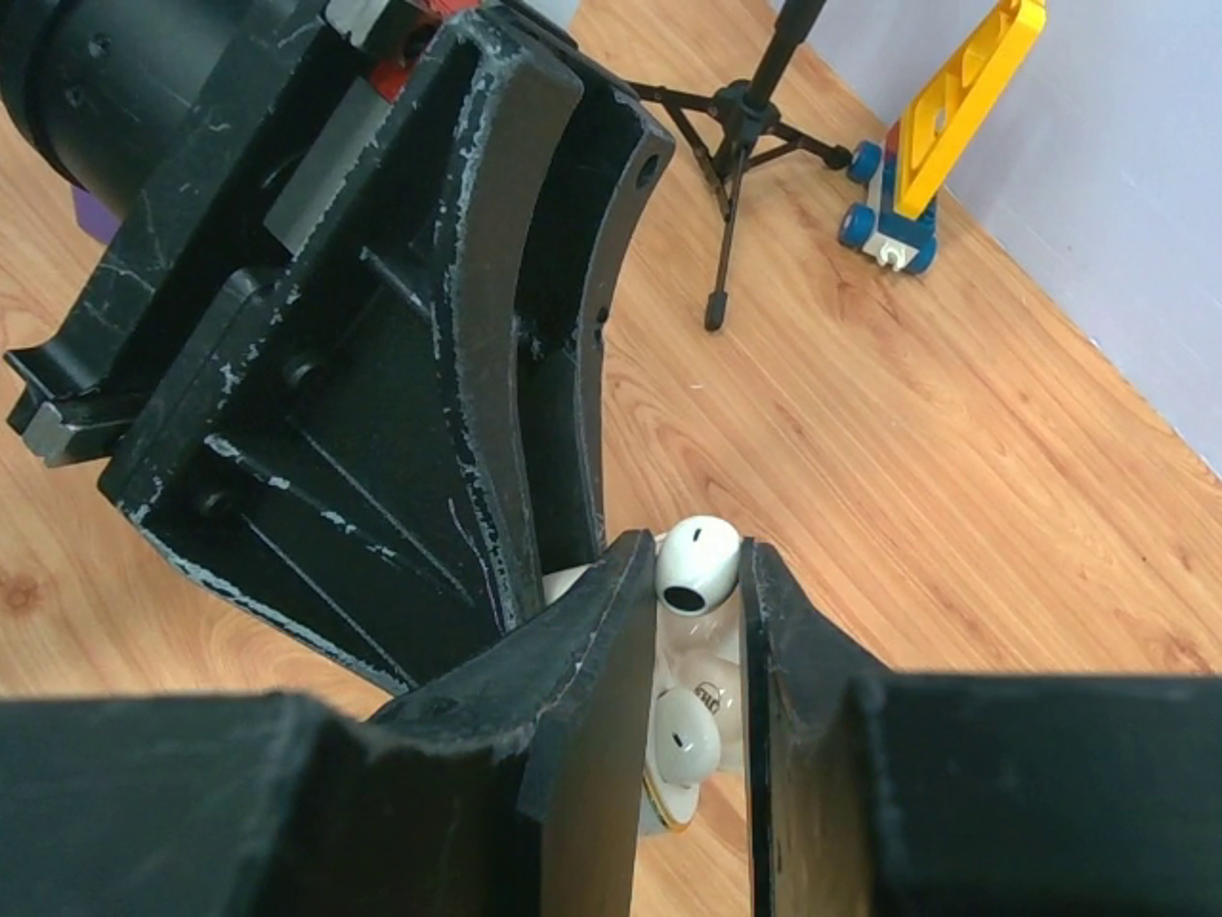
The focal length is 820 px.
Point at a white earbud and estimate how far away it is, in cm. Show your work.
Pixel: (699, 549)
Opposite edges: (694, 613), (701, 516)
Size in the image = √((701 − 694)² + (613 − 516)²) = 97 px
Actual size ≈ 1.7 cm
Distance from the camera = focal length × actual size / size in the image = 820 × 1.7 / 97 = 14.4 cm
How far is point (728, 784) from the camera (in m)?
0.366
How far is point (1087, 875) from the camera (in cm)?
2.9
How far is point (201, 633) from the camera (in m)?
0.317
